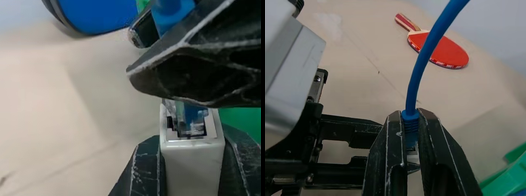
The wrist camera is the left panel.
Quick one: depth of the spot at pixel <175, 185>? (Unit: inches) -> Its depth is about 3.2in.
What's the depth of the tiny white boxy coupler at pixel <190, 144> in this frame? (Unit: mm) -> Depth: 74mm.
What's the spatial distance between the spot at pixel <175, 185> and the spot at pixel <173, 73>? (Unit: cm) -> I get 3.6cm.
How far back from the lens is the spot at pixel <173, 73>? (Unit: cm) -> About 6.0cm.
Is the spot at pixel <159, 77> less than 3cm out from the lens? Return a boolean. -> false
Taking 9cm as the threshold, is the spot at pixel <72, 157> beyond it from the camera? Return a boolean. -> true
